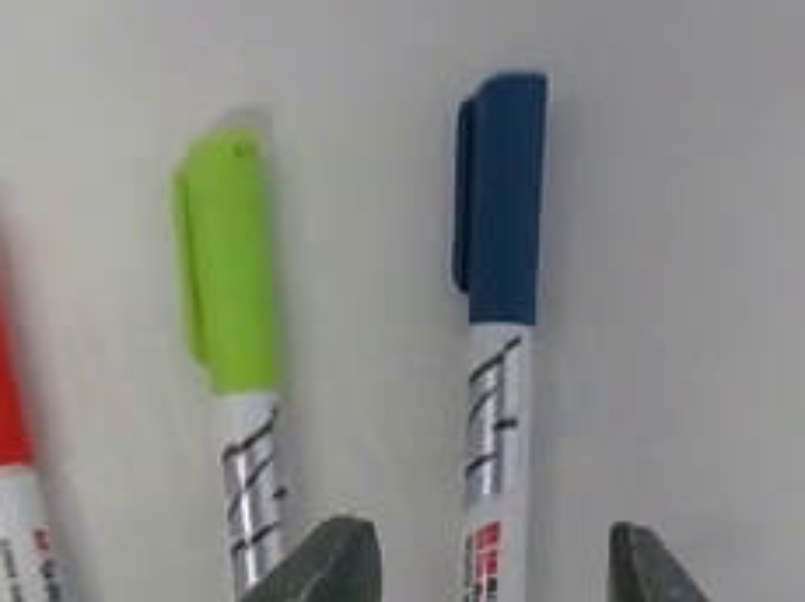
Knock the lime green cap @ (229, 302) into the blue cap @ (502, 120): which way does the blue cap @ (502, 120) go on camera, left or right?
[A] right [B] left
A
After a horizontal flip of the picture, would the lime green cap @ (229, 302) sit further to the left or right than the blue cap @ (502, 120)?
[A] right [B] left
A
